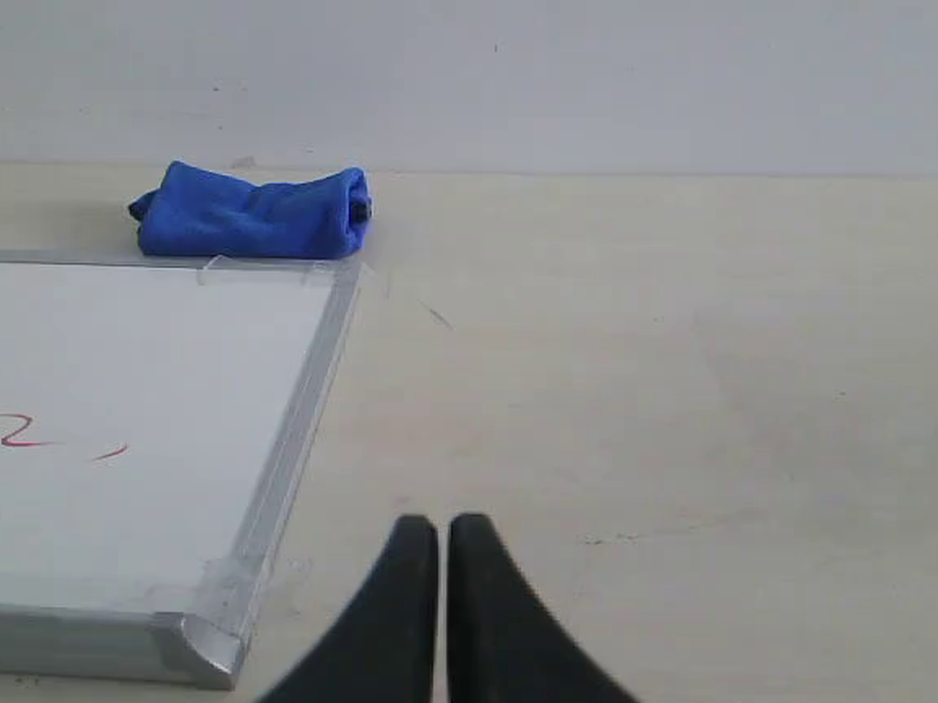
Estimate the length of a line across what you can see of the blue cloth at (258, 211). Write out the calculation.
True size ≈ 16.4 cm
Endpoints: (128, 208), (370, 214)
Apparent size = √((370 - 128)² + (214 - 208)²) = 242 px
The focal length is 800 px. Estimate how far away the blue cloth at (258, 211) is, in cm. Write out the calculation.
Depth = focal length × true size / apparent size = 800 × 16.4 / 242 = 54.2 cm
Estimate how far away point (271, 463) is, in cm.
38.2
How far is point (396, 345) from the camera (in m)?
0.47
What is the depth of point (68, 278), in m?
0.53
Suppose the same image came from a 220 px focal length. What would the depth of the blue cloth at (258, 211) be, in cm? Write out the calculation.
Depth = focal length × true size / apparent size = 220 × 16.4 / 242 = 14.9 cm
